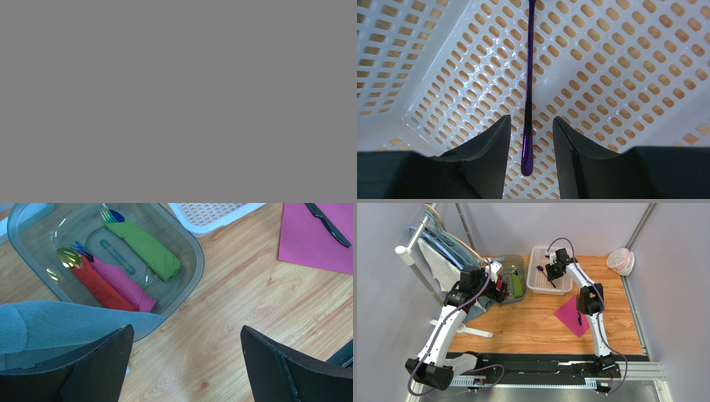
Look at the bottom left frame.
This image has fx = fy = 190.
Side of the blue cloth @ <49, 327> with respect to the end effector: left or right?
left
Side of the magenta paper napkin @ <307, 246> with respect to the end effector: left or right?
right
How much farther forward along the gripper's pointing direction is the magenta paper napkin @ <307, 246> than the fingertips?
306 millimetres
